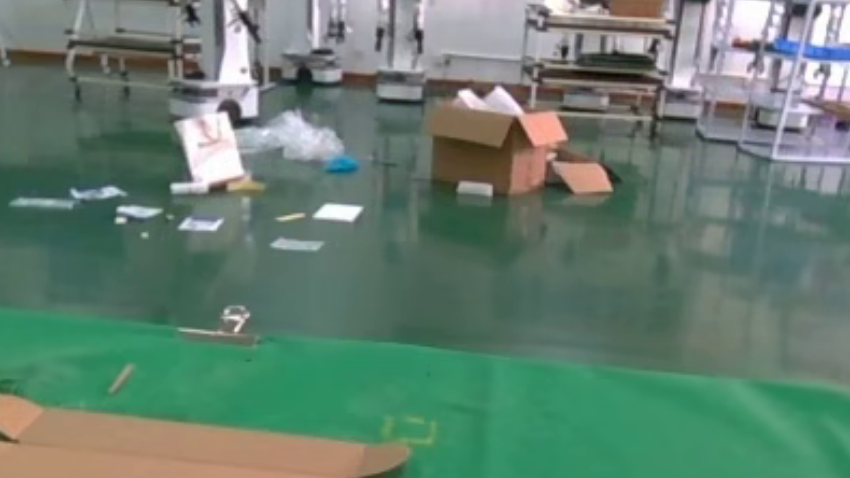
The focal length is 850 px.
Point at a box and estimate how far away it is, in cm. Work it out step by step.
Location: (491, 149)
Edges: (433, 144), (549, 154)
Apparent size = √((549 − 433)² + (154 − 144)²) = 116 px
Actual size ≈ 57.3 cm
Depth = focal length × actual size ÷ apparent size = 850 × 57.3 ÷ 116 = 419.9 cm
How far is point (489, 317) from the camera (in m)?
2.786
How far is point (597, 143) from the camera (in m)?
5.157
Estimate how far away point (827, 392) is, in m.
0.729
